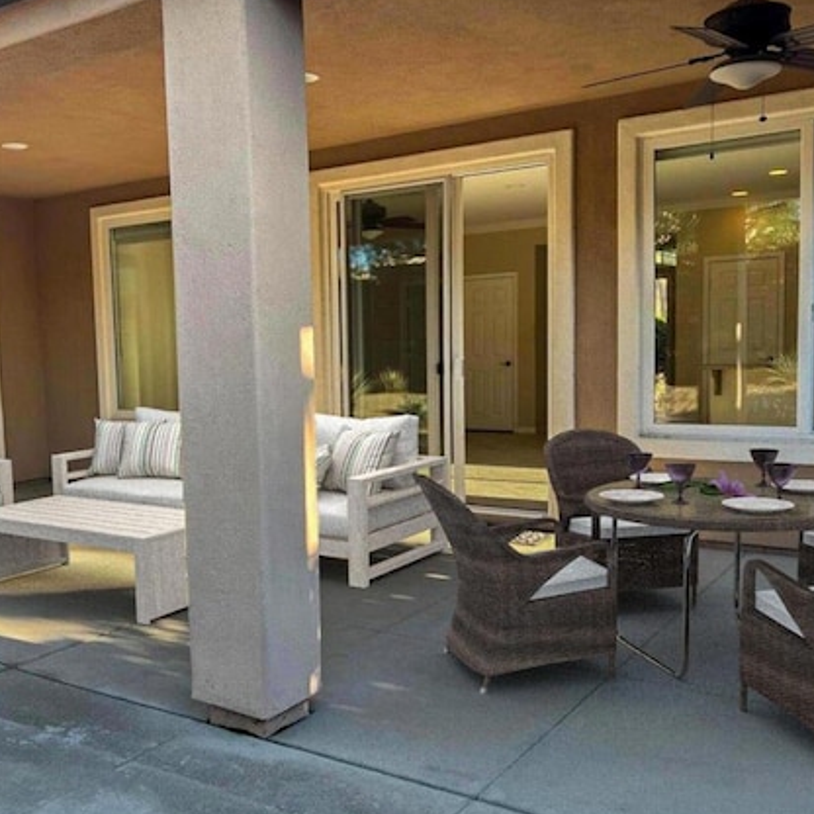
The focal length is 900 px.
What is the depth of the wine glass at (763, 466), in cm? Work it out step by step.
Opposite edges: (763, 447), (763, 486)
Physical size ≈ 15.1 cm
Size in the image = 486 − 447 = 39 px
Depth = focal length × physical size / size in the image = 900 × 15.1 / 39 = 348.5 cm
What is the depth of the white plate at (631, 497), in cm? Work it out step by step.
Opposite edges: (598, 496), (664, 496)
Physical size ≈ 25.4 cm
Size in the image = 664 − 598 = 66 px
Depth = focal length × physical size / size in the image = 900 × 25.4 / 66 = 346.4 cm
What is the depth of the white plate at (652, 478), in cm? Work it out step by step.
Opposite edges: (629, 478), (670, 478)
Physical size ≈ 17.2 cm
Size in the image = 670 − 629 = 41 px
Depth = focal length × physical size / size in the image = 900 × 17.2 / 41 = 377.6 cm
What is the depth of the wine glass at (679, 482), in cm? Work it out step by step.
Opposite edges: (681, 461), (681, 503)
Physical size ≈ 15.9 cm
Size in the image = 503 − 461 = 42 px
Depth = focal length × physical size / size in the image = 900 × 15.9 / 42 = 340.7 cm
